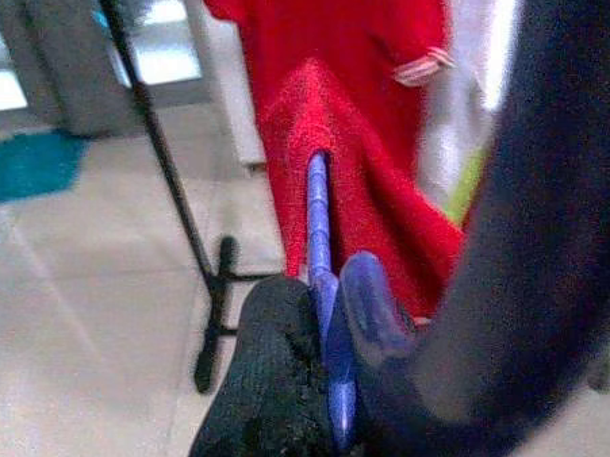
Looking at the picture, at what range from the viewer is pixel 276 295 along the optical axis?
0.084 metres

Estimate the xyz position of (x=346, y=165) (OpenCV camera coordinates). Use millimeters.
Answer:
(11, -16, 145)

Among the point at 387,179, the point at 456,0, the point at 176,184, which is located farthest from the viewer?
the point at 176,184

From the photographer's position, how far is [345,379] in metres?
0.070

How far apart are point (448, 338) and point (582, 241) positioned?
0.017 metres

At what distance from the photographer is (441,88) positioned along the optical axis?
2.132 feet

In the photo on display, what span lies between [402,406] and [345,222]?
0.241ft

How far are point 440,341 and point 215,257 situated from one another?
1.113m

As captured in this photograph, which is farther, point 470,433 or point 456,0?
point 456,0

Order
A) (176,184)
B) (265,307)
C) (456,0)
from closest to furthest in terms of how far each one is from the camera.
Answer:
(265,307) → (456,0) → (176,184)

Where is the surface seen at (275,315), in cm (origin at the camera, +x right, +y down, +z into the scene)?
(-0.4, 1.3, 7.7)

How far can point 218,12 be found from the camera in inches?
28.26

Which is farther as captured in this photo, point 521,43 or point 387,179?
point 387,179

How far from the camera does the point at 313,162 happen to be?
0.135 metres

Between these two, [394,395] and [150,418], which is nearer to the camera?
[394,395]

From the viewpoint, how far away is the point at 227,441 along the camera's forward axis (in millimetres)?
58

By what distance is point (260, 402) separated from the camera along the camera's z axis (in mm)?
62

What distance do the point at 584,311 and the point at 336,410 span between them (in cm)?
3.0

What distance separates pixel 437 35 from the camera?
556mm

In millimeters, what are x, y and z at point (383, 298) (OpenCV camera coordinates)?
(10, 9, 69)

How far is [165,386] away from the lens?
0.948 metres

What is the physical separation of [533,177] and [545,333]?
0.016 m

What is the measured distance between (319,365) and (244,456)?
0.056ft
